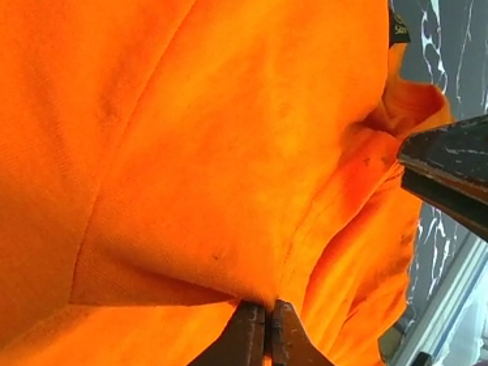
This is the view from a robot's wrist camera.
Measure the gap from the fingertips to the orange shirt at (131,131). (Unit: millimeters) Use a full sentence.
From the end effector fingertips to the orange shirt at (131,131) it is 62 millimeters.

